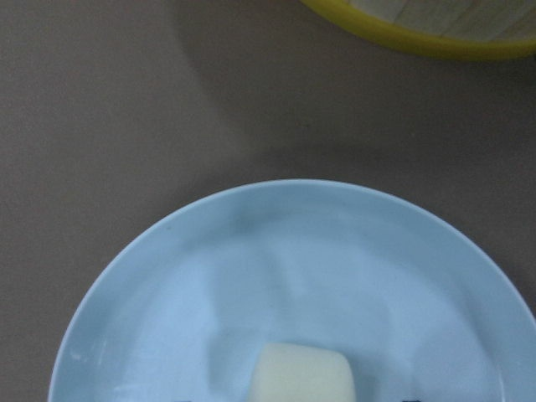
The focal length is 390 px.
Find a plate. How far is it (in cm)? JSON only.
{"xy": [277, 275], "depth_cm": 15.6}
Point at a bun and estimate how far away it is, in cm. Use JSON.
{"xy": [302, 375], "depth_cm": 12.7}
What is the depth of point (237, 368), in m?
0.158
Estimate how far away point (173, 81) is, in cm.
16.1
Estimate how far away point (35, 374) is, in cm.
16.4
